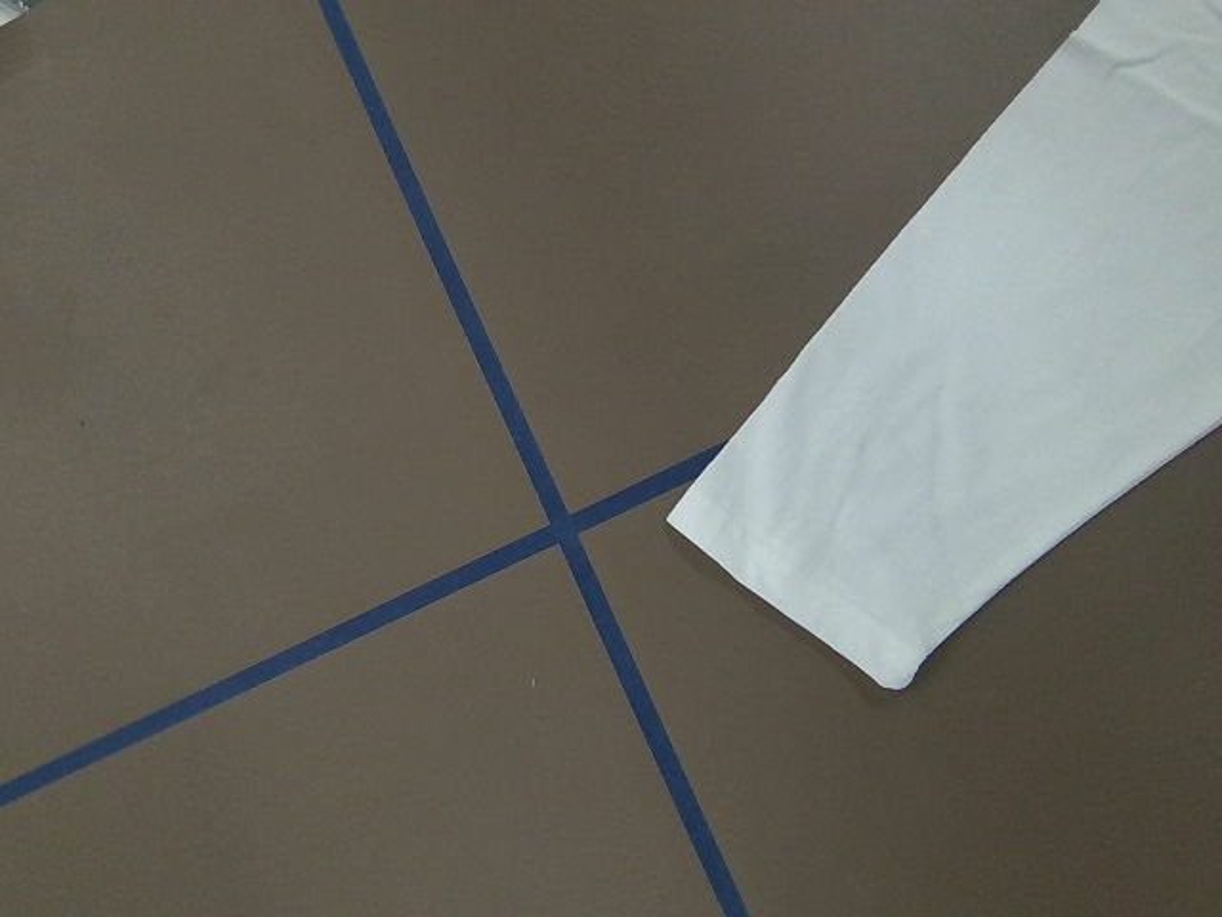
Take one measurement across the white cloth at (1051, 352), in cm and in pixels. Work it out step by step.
Real size ≈ 15.5 cm
Opposite edges: (905, 227), (1172, 455)
Size in pixels = √((1172 - 905)² + (455 - 227)²) = 351 px
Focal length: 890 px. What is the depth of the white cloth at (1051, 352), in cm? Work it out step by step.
Distance = focal length · real size / size in pixels = 890 · 15.5 / 351 = 39.3 cm
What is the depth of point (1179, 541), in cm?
38.5
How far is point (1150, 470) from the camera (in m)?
0.390
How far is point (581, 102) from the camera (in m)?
0.447
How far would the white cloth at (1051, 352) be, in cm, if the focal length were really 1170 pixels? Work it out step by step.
Distance = focal length · real size / size in pixels = 1170 · 15.5 / 351 = 51.7 cm
